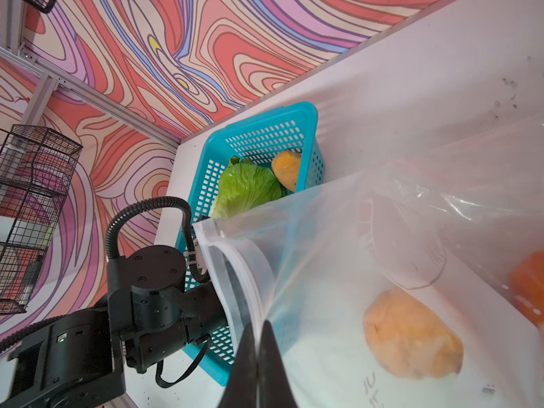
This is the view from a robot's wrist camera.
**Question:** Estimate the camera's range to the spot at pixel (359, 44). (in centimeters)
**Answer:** 45 cm

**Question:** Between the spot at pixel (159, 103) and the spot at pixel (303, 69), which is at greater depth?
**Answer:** The spot at pixel (159, 103)

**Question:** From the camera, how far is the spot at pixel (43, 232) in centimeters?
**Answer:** 45 cm

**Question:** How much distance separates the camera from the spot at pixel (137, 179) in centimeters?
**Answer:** 75 cm

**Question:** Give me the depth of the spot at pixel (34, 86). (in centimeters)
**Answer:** 57 cm

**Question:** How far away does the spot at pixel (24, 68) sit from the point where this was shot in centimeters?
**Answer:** 55 cm

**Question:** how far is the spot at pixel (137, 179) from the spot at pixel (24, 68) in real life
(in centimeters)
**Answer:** 37 cm

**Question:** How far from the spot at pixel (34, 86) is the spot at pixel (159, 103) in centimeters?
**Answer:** 31 cm

